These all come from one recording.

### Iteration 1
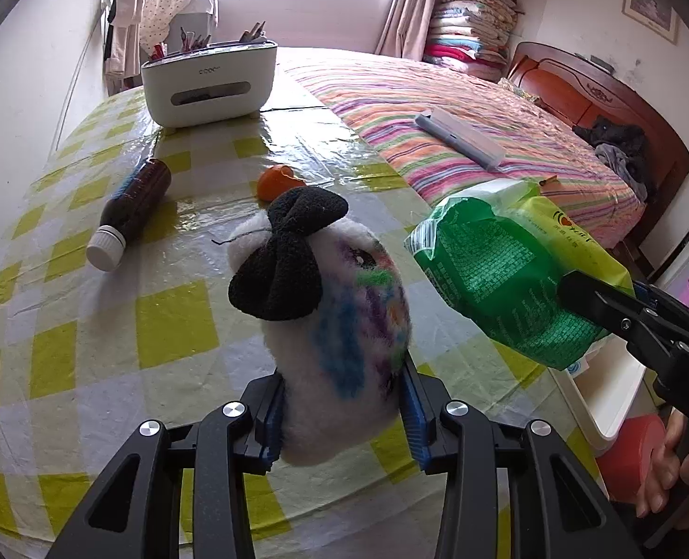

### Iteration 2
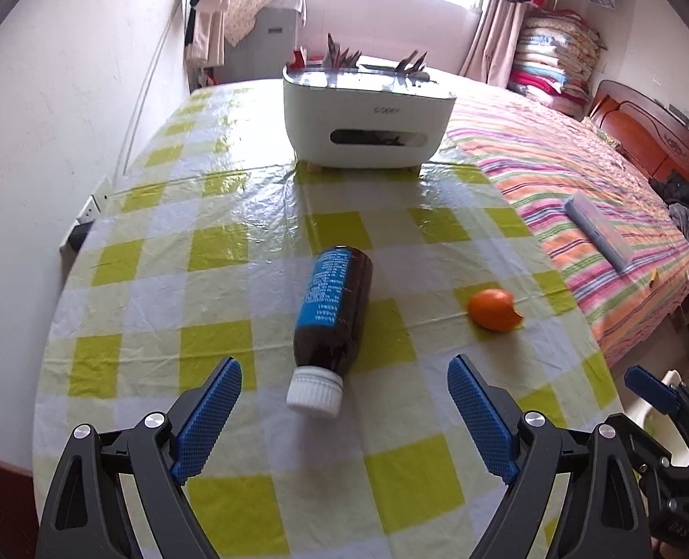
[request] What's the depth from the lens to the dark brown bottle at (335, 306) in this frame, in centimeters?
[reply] 17.2
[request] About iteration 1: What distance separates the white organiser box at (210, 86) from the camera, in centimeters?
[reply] 29.7
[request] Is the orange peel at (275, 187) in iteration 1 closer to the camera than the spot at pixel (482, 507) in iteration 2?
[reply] nope
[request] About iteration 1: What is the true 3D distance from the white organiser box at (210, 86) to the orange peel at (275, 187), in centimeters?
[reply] 23.1
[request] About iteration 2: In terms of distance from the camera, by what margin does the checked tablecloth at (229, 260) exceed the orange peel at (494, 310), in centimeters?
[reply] 3.6
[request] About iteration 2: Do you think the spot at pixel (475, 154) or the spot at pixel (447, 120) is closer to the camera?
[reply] spot at pixel (447, 120)
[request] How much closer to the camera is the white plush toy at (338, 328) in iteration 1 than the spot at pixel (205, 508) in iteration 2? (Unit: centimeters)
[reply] 3.2
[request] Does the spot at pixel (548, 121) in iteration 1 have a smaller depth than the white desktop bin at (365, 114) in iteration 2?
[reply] nope
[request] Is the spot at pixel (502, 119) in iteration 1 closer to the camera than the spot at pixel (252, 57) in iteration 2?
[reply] yep
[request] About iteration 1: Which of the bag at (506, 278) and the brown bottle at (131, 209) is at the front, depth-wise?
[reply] bag
